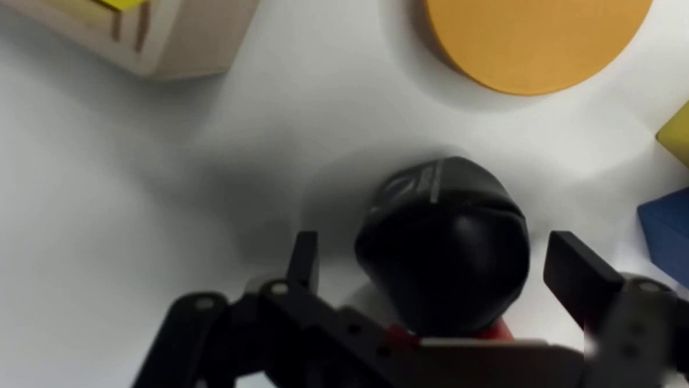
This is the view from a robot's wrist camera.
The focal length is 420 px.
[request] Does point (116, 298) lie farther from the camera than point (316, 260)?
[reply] Yes
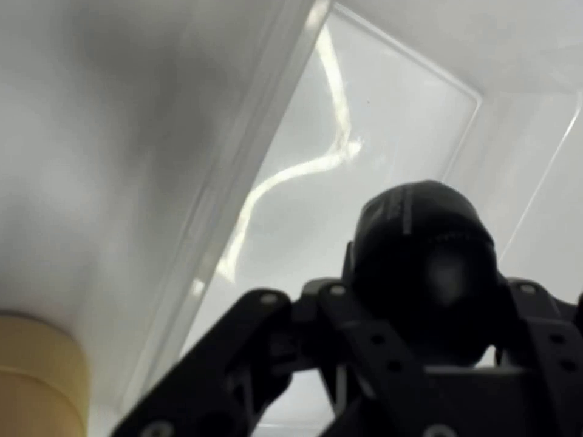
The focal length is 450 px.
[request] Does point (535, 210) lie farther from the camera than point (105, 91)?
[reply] Yes
